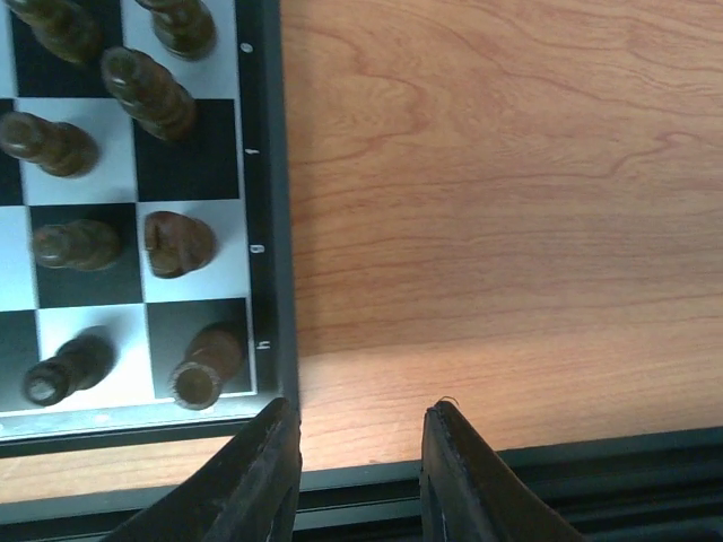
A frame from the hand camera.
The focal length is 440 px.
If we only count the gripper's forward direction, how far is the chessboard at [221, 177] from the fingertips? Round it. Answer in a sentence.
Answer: In the pointing direction, the distance still to close between the jaws and the chessboard is 7 centimetres.
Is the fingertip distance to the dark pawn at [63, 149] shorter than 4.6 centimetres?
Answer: nope
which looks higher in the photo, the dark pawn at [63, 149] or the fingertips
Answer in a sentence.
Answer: The dark pawn at [63, 149] is higher in the photo.
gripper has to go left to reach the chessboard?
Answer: yep
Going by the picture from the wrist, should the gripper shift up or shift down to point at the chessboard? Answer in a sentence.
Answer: To be aimed dead at the chessboard, I should move in my camera view up.
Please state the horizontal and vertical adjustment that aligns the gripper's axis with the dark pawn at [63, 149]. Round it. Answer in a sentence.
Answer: The sideways and vertical offset from the gripper's axis to the dark pawn at [63, 149] is 8 centimetres left and 5 centimetres up.
